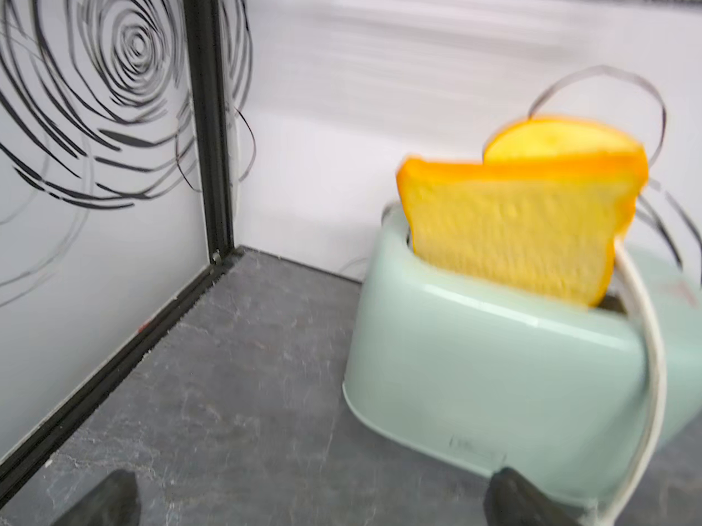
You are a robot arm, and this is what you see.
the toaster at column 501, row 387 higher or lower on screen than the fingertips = higher
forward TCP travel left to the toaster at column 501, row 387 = 5in
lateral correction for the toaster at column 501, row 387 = right
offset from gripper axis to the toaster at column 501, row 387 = right: 5in / down: 3in
